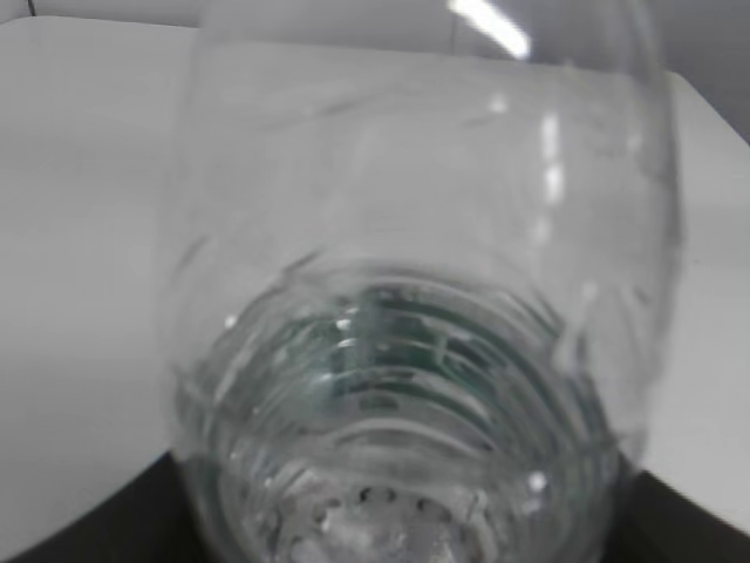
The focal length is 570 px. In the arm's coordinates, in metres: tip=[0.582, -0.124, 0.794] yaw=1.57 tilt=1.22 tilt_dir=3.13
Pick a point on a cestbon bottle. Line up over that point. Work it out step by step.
Cestbon bottle: at (422, 330)
Spot straight below the gripper: (379, 552)
Offset right in the image ≈ 0.015 m
Offset up in the image ≈ 0.070 m
Image right, in the arm's axes = (cos(yaw), sin(yaw)) = (cos(1.57), sin(1.57)) = (0.001, 1.000)
Image up, in the arm's axes = (-sin(yaw), cos(yaw)) = (-1.000, 0.001)
Move = offset right * image right + offset up * image up = 0.015 * (0.001, 1.000) + 0.070 * (-1.000, 0.001) = (-0.070, 0.015) m
New position = tip + move = (0.582, -0.124) + (-0.070, 0.015) = (0.512, -0.109) m
Length of the move = sqrt((-0.070)^2 + 0.015^2) = 0.072 m
Lined up before the move (within 0.02 m)? 0.072 >= 0.02, so no
